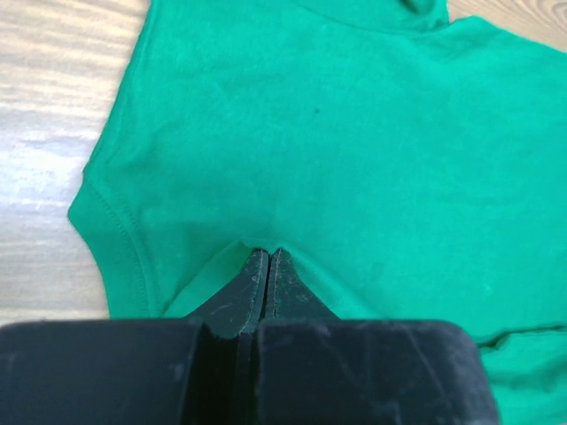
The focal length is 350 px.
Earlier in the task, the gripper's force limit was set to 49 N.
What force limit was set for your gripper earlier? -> The gripper's force limit was set to 49 N.
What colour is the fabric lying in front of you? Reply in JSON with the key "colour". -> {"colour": "green"}
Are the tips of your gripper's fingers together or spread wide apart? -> Together
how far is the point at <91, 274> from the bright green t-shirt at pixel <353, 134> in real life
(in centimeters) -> 18.4
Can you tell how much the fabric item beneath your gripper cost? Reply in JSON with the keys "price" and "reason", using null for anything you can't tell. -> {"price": null, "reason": "The price can't be told from the photo."}
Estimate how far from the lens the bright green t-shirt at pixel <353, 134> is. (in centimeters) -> 23.7
